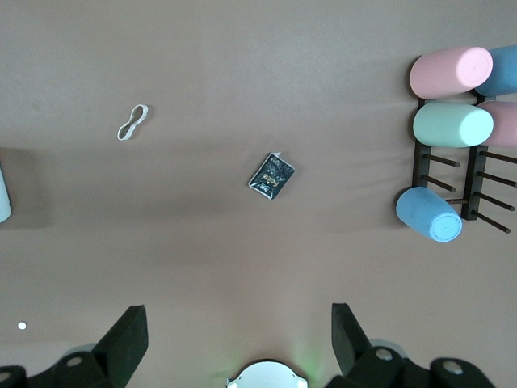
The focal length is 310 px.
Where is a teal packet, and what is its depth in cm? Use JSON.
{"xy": [273, 174], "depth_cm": 57.8}
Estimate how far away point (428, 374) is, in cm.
9.9
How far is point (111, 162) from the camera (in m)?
0.589
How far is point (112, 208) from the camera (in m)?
0.617
